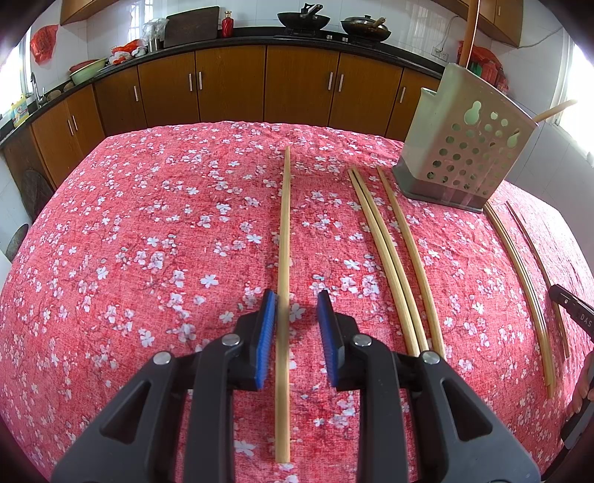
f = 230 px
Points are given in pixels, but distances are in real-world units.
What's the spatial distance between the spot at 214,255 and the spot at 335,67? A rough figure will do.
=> 127 centimetres
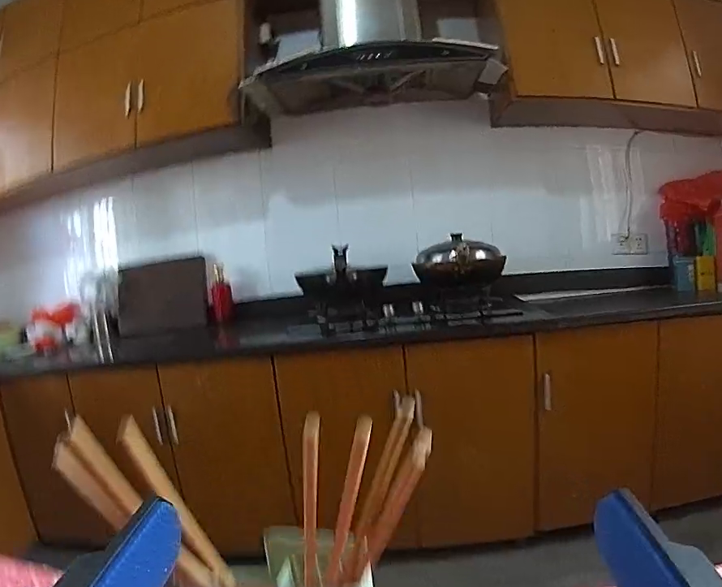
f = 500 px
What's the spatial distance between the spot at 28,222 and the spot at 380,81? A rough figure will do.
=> 184 centimetres
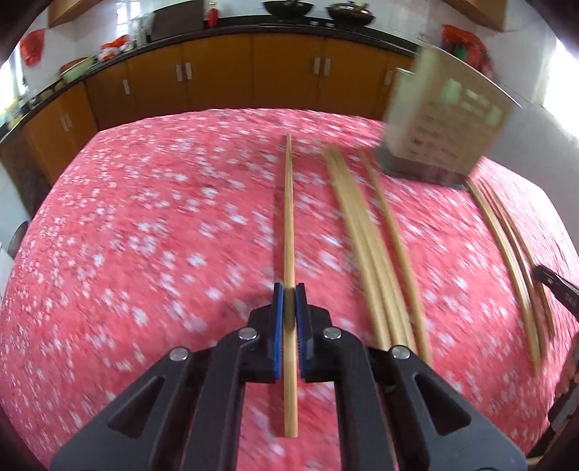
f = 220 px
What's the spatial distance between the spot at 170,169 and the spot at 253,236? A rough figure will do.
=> 12 centimetres
